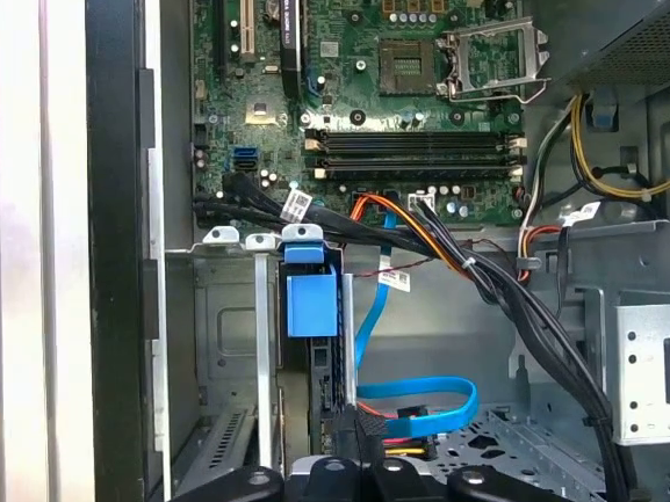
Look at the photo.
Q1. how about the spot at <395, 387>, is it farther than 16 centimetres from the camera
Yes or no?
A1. yes

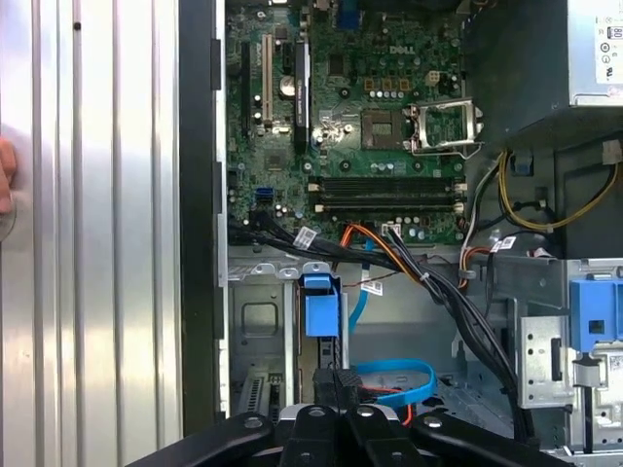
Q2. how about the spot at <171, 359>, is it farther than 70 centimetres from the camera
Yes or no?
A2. no

